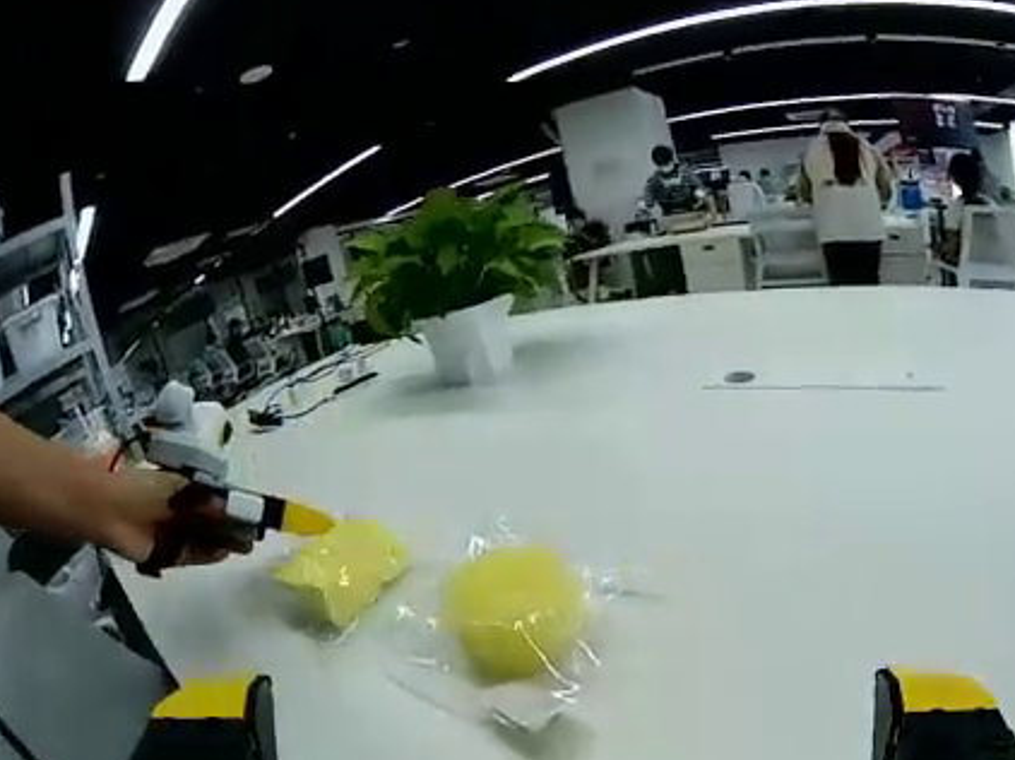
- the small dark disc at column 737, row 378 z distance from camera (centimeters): 58.9
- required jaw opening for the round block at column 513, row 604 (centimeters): 7.5
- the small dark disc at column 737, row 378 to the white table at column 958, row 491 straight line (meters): 0.329
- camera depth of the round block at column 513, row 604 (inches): 10.3
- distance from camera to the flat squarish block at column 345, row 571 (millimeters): 334
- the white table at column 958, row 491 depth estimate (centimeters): 29.6
